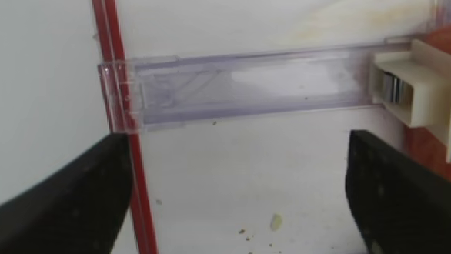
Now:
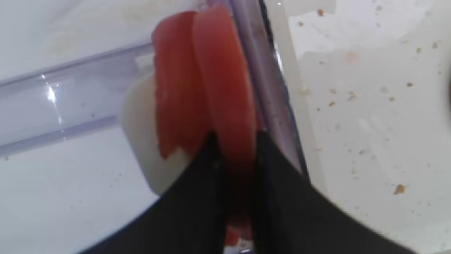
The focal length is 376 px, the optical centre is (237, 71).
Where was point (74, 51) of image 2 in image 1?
[317, 40]
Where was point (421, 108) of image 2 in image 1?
out of view
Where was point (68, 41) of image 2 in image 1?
[316, 30]
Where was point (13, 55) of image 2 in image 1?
[268, 34]
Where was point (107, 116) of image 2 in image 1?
[318, 100]
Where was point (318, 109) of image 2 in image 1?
out of view
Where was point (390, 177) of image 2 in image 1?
out of view
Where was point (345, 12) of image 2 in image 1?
out of view
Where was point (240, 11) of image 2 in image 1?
out of view
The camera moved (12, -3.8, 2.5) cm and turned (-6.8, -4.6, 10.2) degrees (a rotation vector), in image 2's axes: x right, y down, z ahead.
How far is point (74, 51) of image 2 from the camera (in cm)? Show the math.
In image 1: (317, 40)
Lens distortion: small
Without the rotation = (317, 40) rotated by (6.8, 4.6, -10.2) degrees = (340, -24)
Disparity in x = 340 - 74 = 266 px
Pixels from centre = 340 - 237 = 103 px
Depth = (focal length * move right - pixels from centre * move ahead) / disparity = (376 * 12 - 103 * 2.5) / 266 = (4512 - 257.5) / 266 = 4254.5 / 266 = 16.0 cm
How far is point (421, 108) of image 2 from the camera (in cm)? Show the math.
In image 1: out of view, so can't triangulate
Depth by eye: about 17.7 cm
